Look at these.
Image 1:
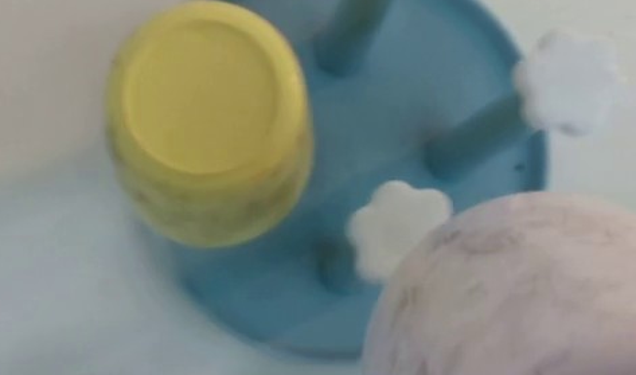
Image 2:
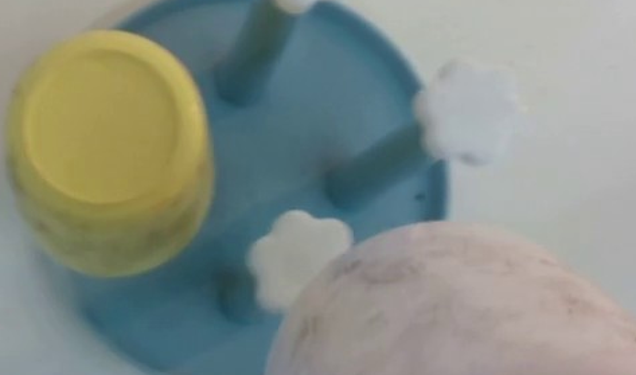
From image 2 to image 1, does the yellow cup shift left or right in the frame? Right
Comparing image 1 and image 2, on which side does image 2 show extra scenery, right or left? Right
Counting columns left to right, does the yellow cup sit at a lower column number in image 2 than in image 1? Yes
